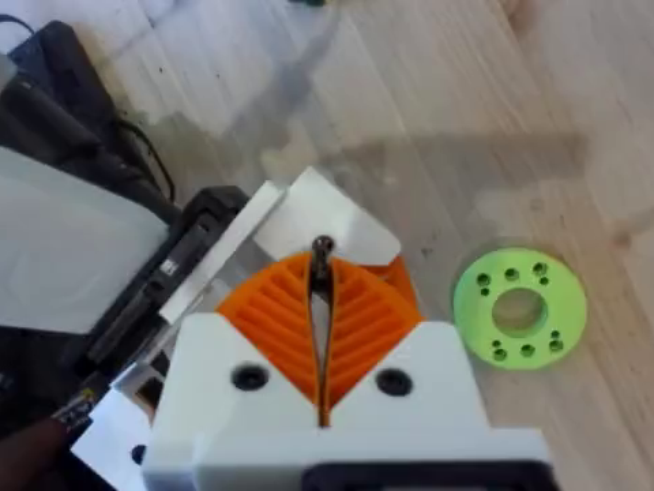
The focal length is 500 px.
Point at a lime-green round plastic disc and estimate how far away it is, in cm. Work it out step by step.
Location: (511, 268)
Opposite edges: (519, 248), (519, 368)
Size in the image = 368 - 248 = 120 px
True size ~ 9.0 cm
Distance from the camera = focal length * true size / size in the image = 500 * 9.0 / 120 = 37.5 cm
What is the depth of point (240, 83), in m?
0.383
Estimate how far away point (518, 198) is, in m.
0.359
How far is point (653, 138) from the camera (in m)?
0.336
